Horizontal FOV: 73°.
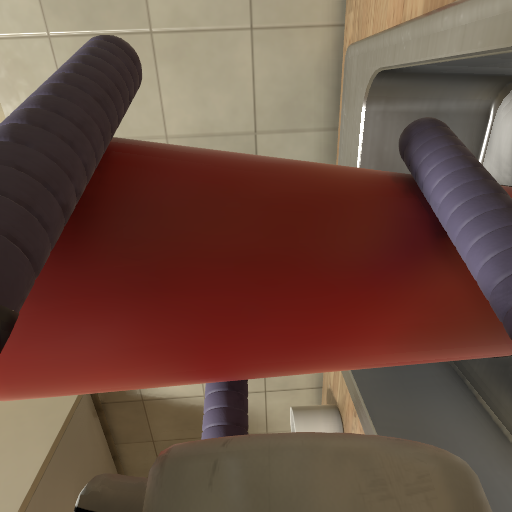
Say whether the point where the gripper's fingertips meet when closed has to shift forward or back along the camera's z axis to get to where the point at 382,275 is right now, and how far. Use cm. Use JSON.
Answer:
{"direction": "back", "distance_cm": 4.2}

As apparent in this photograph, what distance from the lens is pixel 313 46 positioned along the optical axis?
1.731ft

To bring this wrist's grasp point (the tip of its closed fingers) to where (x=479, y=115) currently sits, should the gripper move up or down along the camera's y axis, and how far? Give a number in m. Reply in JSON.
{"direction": "up", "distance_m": 0.155}

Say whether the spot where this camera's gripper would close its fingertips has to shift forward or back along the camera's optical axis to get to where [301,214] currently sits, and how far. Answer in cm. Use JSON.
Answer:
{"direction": "back", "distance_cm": 4.7}

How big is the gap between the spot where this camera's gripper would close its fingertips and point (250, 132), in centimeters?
47.4

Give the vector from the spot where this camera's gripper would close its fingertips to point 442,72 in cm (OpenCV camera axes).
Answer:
(21.6, -18.0, 26.1)

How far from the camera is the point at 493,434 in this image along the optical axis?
46.7 centimetres

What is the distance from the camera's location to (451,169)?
3.79 inches

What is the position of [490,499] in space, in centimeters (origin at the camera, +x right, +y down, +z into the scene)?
(27.3, 28.3, 39.8)

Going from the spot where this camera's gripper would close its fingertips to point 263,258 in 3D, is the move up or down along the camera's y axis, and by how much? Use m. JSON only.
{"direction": "down", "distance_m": 0.034}

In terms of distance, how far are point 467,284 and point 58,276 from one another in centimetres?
11.0

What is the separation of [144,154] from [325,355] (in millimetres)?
74

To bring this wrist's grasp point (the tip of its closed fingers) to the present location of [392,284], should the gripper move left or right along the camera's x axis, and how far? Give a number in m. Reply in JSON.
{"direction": "right", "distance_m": 0.037}

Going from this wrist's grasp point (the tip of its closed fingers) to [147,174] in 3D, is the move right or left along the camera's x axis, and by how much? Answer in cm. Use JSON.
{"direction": "left", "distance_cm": 2.7}

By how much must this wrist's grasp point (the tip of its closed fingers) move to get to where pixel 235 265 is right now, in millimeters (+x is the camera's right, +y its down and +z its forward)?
(-6, 35, -56)

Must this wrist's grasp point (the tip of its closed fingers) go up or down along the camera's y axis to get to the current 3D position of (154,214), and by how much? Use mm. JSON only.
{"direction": "down", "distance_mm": 24}

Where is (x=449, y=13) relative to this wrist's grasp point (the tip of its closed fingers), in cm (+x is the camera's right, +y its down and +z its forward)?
(14.7, -15.2, 12.4)

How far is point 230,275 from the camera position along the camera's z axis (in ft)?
0.266

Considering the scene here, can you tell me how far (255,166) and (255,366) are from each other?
56 millimetres

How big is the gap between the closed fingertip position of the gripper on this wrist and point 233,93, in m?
0.473
